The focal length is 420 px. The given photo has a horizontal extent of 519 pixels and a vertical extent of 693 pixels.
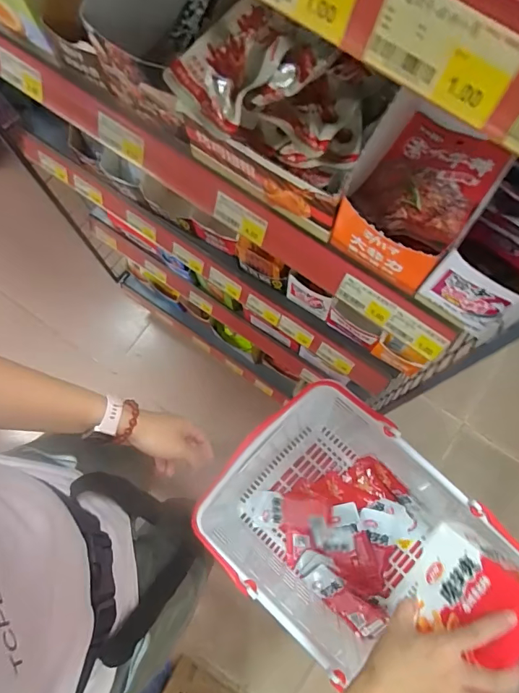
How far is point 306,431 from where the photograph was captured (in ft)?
2.704

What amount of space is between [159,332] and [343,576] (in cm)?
98.0

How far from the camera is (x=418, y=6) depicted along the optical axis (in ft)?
0.598

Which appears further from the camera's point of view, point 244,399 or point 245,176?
point 244,399

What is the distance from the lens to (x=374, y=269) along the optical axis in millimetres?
394

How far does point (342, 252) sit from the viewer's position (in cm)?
40.7

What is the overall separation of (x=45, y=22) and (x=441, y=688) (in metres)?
0.696

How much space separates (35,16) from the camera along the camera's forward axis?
42.3cm

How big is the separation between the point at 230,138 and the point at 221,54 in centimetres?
5.5

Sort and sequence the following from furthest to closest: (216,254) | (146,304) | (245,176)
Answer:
(146,304) > (216,254) > (245,176)

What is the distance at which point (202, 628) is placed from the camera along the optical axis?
114.8 centimetres

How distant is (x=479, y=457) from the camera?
135.3cm

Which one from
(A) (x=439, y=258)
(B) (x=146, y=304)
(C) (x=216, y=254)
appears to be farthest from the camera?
(B) (x=146, y=304)

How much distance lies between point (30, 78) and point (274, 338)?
1.801 ft

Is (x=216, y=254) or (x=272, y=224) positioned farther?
(x=216, y=254)

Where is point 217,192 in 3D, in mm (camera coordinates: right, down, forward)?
(-40, -151, 445)

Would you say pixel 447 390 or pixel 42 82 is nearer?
pixel 42 82

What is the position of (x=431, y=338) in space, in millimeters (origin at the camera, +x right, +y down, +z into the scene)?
(166, -7, 402)

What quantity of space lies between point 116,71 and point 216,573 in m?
1.194

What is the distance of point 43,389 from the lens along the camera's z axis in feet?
1.380

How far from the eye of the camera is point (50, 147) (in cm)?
74.7

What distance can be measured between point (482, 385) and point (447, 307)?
1110 mm

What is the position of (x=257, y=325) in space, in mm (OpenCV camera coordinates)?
(-2, -41, 900)
